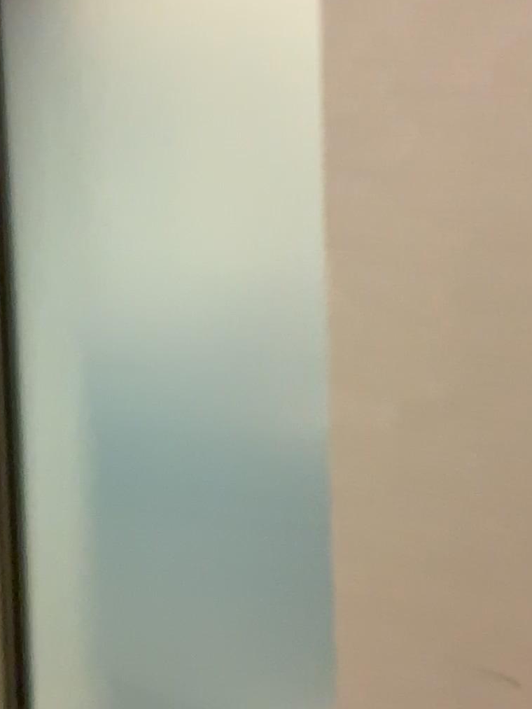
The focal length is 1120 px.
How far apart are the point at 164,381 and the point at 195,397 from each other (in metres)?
0.09

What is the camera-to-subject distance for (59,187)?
2526mm

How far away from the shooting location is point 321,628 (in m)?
2.18

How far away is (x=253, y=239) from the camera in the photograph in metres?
2.21

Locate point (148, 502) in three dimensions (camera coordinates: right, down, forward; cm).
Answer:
(-26, 32, 246)

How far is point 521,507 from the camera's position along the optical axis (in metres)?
1.54

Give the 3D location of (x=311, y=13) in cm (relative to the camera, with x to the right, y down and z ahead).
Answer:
(8, -63, 205)

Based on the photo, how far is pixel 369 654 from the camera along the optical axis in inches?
67.5

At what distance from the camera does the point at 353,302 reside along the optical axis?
1669 mm

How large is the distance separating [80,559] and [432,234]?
4.42 feet

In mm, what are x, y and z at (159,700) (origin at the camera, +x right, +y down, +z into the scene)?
(-236, 763, 2482)

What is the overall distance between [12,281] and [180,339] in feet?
1.89

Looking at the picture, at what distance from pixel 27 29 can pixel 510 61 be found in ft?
4.70

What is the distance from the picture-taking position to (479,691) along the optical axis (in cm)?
161

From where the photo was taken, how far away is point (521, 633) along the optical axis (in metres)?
1.56

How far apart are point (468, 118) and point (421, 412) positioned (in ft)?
1.36

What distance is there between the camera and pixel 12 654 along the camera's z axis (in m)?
2.82
